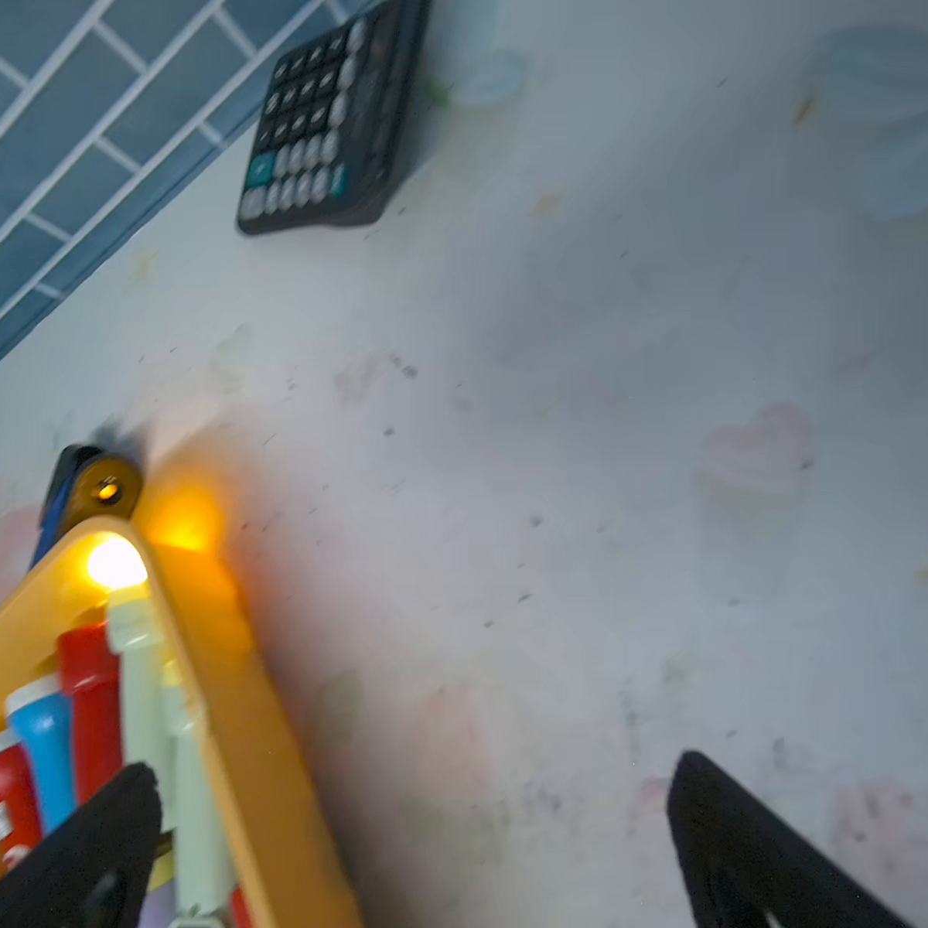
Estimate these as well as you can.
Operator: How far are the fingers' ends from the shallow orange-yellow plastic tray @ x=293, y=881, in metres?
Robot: 0.162 m
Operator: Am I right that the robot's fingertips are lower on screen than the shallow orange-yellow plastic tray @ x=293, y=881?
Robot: No
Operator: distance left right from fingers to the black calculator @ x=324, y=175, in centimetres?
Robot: Left by 4.8 cm
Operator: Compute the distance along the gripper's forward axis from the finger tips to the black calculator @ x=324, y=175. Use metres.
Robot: 0.285 m
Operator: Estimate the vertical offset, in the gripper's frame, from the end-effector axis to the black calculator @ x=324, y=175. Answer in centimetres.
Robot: Up by 10.0 cm
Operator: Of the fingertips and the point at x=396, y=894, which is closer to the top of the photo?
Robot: The fingertips
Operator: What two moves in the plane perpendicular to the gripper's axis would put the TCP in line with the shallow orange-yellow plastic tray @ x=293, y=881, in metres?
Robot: Left by 0.045 m and down by 0.144 m
